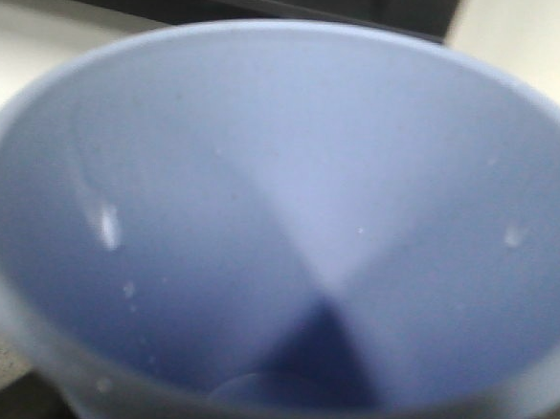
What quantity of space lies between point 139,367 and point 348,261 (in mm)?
53

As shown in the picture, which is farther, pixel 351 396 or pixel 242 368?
pixel 242 368

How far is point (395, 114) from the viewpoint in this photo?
0.307ft

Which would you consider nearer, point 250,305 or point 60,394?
point 60,394

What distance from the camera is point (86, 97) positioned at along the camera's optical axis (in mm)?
81

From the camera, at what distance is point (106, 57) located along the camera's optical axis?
0.082 metres

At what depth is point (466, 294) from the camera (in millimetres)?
91

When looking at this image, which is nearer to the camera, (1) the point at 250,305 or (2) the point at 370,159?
(2) the point at 370,159

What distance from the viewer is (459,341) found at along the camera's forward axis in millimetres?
91

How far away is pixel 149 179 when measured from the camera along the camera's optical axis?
0.095 m

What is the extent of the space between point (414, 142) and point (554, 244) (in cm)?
3.5

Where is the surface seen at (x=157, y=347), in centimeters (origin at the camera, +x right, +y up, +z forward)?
(-2.8, -3.1, 10.7)

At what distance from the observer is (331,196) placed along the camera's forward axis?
0.358 ft

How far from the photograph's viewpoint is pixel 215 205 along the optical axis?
0.107 meters

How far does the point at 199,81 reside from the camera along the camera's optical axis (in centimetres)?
9.2

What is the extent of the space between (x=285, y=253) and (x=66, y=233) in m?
0.057

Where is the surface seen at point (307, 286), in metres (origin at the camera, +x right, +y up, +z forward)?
(0.008, -0.021, 0.128)

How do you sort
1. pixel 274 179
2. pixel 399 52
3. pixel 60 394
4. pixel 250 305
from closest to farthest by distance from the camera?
pixel 60 394, pixel 399 52, pixel 274 179, pixel 250 305

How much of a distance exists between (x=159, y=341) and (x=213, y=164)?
0.043 meters

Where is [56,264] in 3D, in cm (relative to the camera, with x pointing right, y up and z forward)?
(-3.7, -0.9, 7.8)

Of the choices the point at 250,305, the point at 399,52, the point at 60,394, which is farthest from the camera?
the point at 250,305

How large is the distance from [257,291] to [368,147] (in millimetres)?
52
